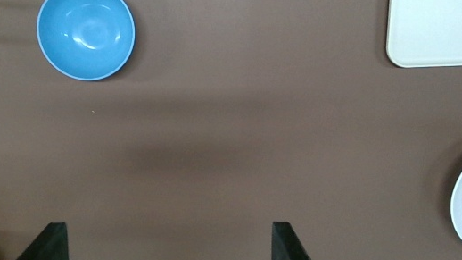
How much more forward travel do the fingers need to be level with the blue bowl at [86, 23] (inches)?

The blue bowl at [86, 23] is 14.1 inches ahead.

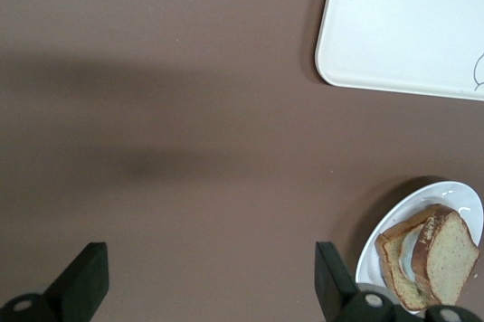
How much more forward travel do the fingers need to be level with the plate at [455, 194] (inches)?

The plate at [455, 194] is 12.0 inches ahead.

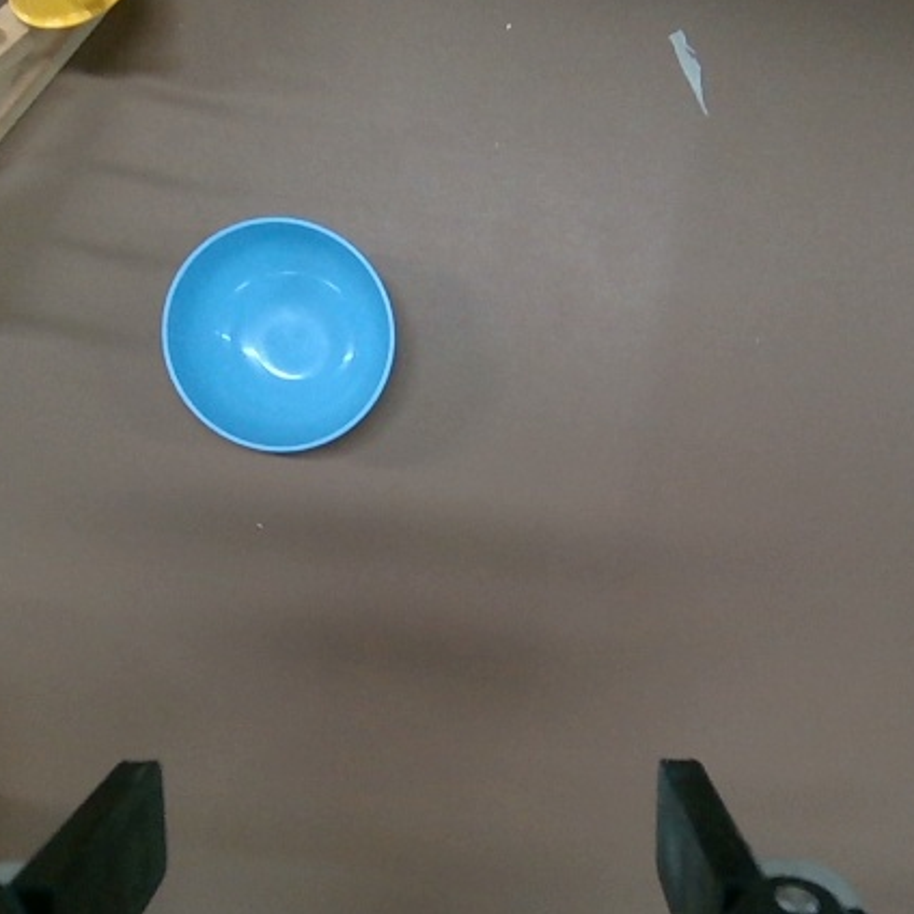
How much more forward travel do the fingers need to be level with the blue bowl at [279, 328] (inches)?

The blue bowl at [279, 328] is 14.4 inches ahead.

